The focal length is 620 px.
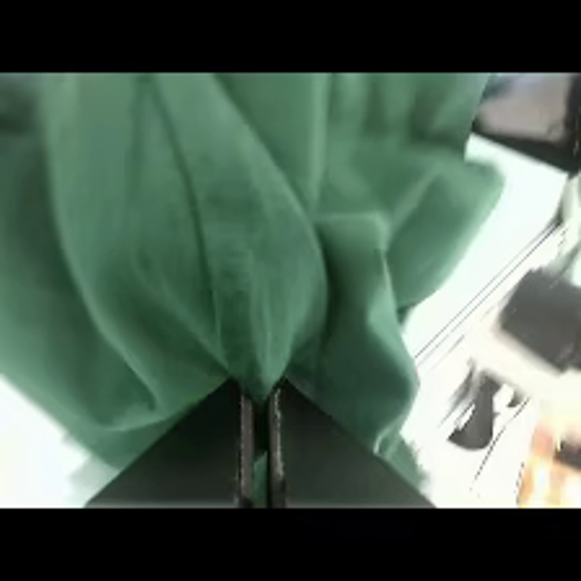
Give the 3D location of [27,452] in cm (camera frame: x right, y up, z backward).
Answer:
(-9.9, -6.2, -25.5)

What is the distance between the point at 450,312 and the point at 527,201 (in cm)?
15.3

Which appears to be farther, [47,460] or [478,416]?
[478,416]

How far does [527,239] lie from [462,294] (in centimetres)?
14.3

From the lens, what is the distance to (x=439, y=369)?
23.38 inches

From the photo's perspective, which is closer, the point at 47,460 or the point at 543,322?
the point at 47,460

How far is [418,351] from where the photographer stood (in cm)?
55.0

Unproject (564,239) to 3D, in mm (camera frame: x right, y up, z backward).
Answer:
(347, 72, -735)

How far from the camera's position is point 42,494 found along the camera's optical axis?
26.7 centimetres

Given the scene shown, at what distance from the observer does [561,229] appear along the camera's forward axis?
2.390 feet

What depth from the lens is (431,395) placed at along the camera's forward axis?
23.73 inches

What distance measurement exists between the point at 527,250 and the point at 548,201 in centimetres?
5.7

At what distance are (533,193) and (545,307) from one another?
0.117 metres

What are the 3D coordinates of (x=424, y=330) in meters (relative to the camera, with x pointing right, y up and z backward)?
(0.134, -0.026, -0.544)

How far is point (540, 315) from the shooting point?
0.632 m

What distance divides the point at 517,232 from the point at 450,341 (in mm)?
144

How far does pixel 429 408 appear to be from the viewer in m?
0.608

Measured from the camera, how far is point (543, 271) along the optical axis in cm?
68.2

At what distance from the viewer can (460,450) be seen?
658 mm

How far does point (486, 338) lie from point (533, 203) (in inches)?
5.76
